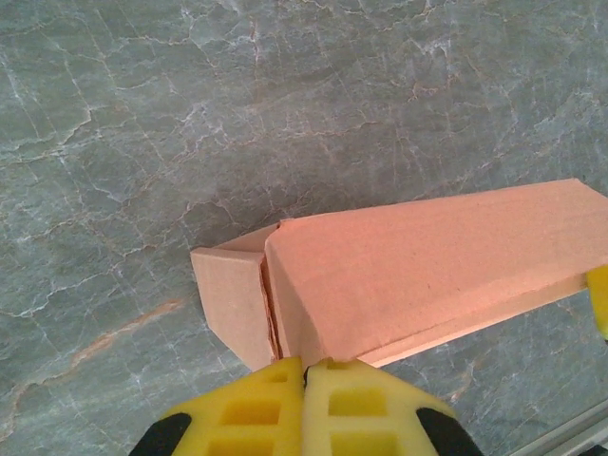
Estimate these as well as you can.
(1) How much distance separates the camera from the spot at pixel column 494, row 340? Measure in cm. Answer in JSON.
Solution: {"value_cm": 30.3}
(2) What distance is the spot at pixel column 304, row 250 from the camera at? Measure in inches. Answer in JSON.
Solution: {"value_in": 3.9}
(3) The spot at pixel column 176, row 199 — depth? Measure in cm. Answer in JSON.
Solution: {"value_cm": 18.2}
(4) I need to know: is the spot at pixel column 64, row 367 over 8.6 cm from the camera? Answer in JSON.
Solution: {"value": true}
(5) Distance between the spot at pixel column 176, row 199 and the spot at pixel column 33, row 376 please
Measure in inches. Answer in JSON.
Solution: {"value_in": 3.9}
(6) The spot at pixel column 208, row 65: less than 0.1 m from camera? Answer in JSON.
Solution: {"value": false}
